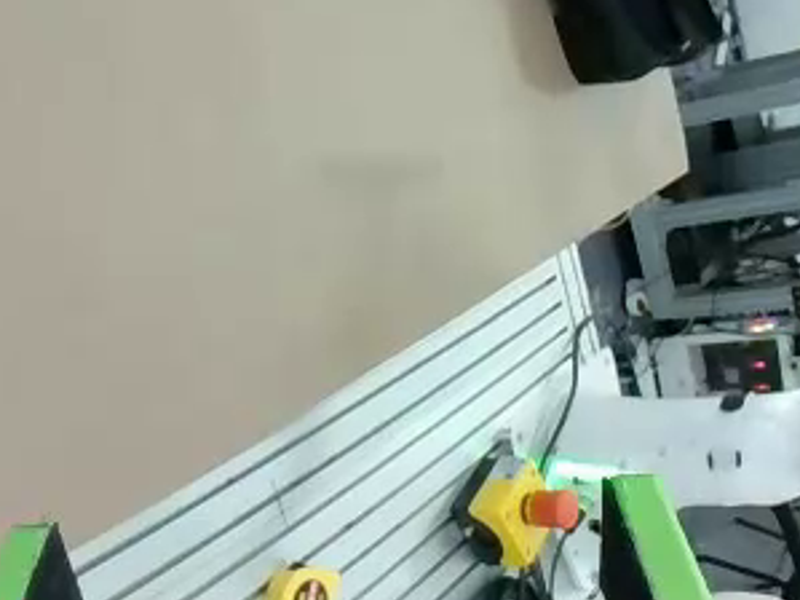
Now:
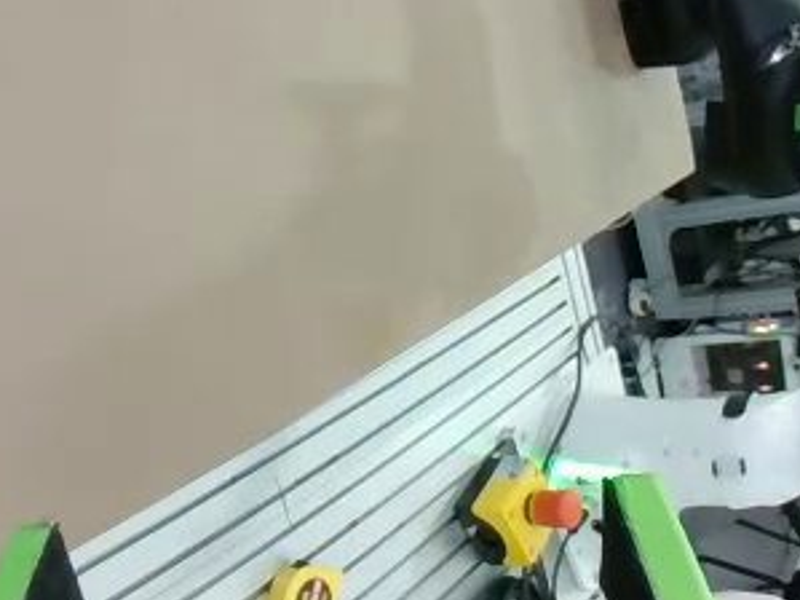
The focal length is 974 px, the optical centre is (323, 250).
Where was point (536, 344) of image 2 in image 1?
[532, 344]
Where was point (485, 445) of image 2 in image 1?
[482, 446]
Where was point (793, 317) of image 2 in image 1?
[789, 316]
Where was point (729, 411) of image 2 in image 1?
[725, 409]
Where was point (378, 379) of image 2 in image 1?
[374, 380]
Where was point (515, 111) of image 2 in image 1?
[508, 112]
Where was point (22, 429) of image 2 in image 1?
[18, 432]
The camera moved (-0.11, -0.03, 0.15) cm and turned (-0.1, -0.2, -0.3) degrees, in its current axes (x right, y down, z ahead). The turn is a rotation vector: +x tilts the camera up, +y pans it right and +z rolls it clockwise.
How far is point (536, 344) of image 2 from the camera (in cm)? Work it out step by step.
In image 1: (532, 344)
Lens distortion: small
Without the rotation = (532, 344) rotated by (0.1, 0.2, 0.3) degrees = (535, 343)
Shift in x = 535 - 536 = -1 px, too small to triangulate
Estimated depth ~ 100.8 cm
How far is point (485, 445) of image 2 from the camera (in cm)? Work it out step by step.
In image 1: (482, 446)
Lens distortion: small
Without the rotation = (482, 446) rotated by (0.1, 0.2, 0.3) degrees = (484, 445)
Shift in x = 484 - 485 = -1 px, too small to triangulate
Estimated depth ~ 92.8 cm
